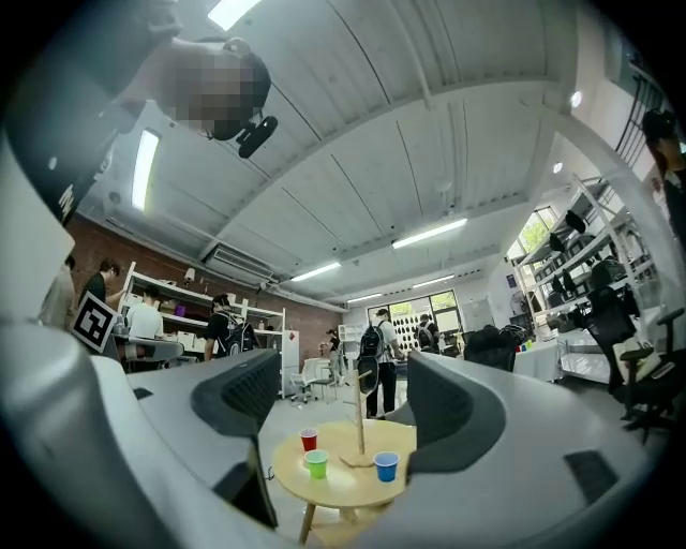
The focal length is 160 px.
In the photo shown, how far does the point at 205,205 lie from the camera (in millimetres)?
1888

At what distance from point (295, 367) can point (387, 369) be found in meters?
2.491

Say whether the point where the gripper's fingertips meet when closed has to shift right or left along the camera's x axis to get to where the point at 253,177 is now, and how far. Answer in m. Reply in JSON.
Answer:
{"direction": "left", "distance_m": 1.061}

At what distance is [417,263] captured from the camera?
13.084ft

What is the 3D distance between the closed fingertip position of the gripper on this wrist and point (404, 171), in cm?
220.0

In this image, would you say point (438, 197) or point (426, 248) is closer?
point (438, 197)

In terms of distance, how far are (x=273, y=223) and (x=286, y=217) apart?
0.899 feet

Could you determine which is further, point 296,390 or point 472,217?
point 296,390

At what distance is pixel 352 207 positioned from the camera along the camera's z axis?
2260mm

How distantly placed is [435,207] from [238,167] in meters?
2.795

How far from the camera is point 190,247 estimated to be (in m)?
2.629

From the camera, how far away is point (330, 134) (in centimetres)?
131.8

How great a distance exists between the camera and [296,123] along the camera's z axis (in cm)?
118.9

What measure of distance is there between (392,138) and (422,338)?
12.344 ft

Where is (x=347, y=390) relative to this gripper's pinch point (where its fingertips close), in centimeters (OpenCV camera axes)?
(17.7, 295.3, 347.7)

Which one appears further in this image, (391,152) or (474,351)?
(391,152)

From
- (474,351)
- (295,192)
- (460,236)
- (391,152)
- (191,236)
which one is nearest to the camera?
(474,351)

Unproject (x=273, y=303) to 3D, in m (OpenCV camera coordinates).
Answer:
(-1.897, 0.890, 4.343)

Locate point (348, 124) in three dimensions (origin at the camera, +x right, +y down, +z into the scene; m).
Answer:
(0.073, -1.383, 1.209)

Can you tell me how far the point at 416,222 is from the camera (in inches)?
101.72

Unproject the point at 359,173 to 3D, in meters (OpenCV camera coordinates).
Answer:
(0.221, -1.187, 1.755)

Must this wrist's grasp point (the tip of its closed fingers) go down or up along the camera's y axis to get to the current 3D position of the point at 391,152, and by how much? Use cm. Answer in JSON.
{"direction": "up", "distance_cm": 137.0}

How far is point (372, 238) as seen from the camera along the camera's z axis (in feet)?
9.769

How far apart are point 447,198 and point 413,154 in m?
1.002

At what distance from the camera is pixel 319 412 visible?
2.349 m

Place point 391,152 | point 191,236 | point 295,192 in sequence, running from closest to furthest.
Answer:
point 391,152 → point 295,192 → point 191,236

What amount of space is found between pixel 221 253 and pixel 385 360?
11.039 ft
